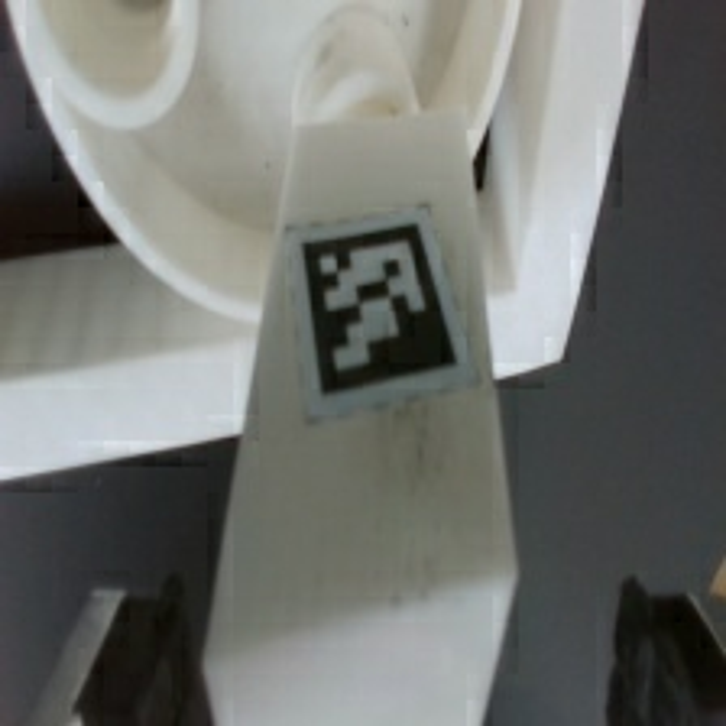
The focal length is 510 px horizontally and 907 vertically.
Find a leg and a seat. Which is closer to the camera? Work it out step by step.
Leg: pixel (374, 487), depth: about 6.3 cm
Seat: pixel (179, 179), depth: about 13.4 cm
Compare the depths: 6.3 < 13.4
Answer: leg
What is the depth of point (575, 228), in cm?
13.9
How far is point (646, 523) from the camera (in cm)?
26.0
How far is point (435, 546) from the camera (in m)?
0.060
